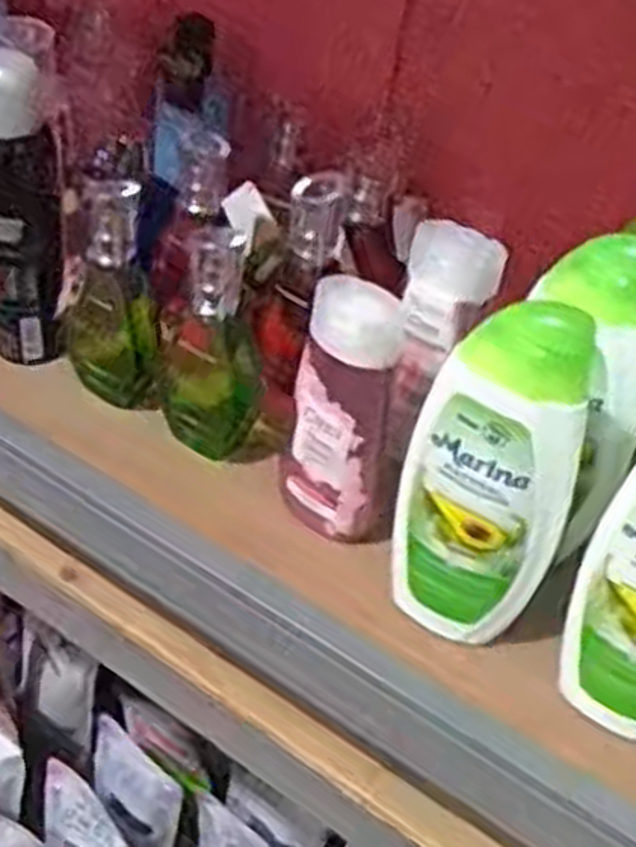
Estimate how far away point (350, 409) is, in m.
0.48
